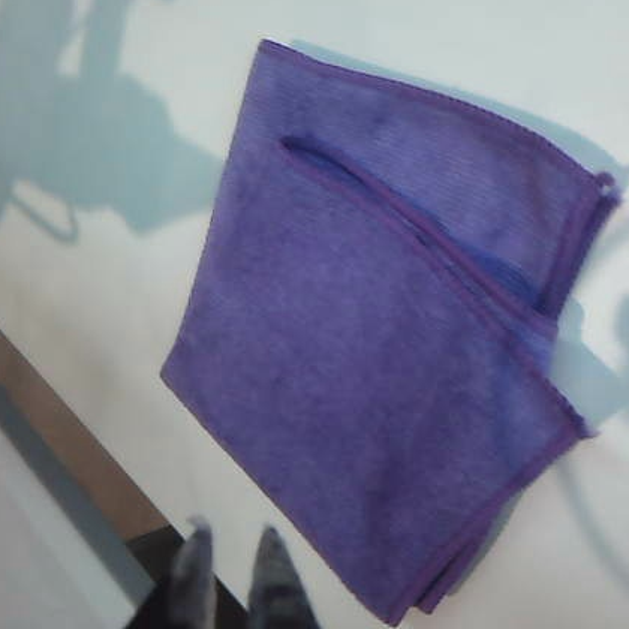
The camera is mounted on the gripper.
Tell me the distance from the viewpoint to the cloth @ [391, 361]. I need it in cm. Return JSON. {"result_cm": 23.8}
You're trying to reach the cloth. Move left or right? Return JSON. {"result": "right"}
